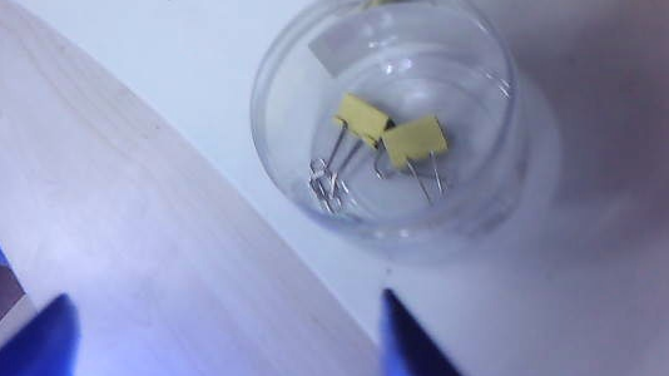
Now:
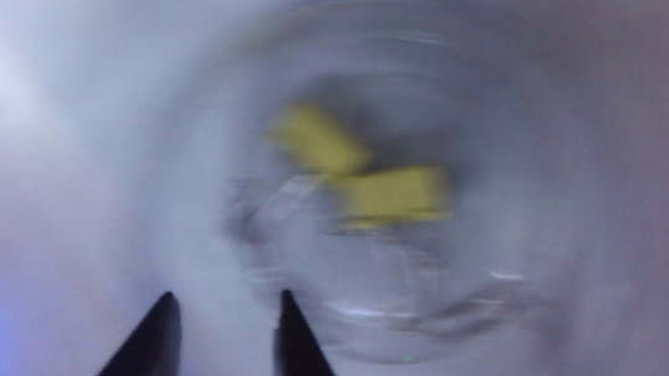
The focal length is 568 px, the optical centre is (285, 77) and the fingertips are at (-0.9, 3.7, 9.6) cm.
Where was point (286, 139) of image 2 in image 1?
[337, 117]
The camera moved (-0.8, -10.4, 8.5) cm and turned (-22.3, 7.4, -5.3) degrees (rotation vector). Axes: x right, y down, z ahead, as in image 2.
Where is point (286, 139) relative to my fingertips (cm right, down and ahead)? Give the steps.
In image 1: (337, 117)
Lens distortion: small
Corrected for the turn = (337, 117) rotated by (22.3, -7.4, 5.3) degrees = (270, -109)
Shift in y = -109 - 139 = -248 px
Pixels from centre = -109 - 77 = -186 px
Depth = (focal length × move down - pixels from centre × move ahead) / shift = (568 × (-10.4) - (-186) × 8.5) / (-248) = (-5907.2 - (-1581)) / (-248) = -4326.2 / (-248) = 17.4 cm
Right of the camera = (x - centre x) × depth / focal length = (286 - 285) × 17.4 / 568 = 0.0 cm
Down from the camera = (y - centre y) × depth / focal length = (139 - 77) × 17.4 / 568 = 1.9 cm
From the fingertips = (right, down, depth) - fingertips = (0.0, 1.9, 17.4) - (-0.9, 3.7, 9.6) = (0.9, -1.8, 7.8) cm
Between the fingers? no
